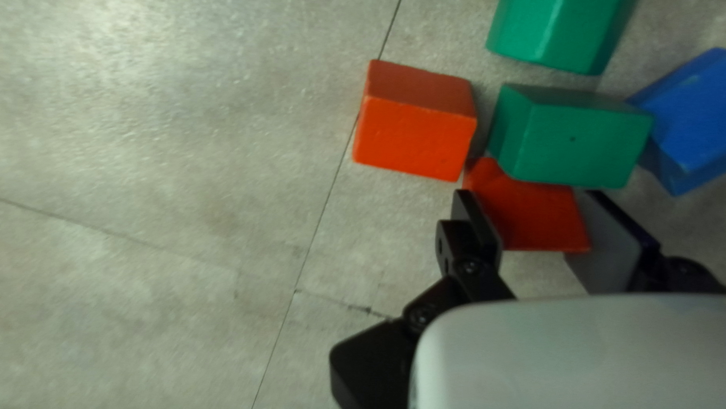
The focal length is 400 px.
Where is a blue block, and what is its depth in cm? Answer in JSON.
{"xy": [692, 120], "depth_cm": 13.4}
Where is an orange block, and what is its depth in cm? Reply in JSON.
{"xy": [412, 140], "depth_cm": 14.0}
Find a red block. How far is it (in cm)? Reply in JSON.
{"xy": [540, 223], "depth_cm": 15.0}
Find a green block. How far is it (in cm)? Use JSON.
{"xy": [574, 147], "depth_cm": 13.3}
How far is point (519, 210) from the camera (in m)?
0.153
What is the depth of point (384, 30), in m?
0.152
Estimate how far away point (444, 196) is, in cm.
18.4
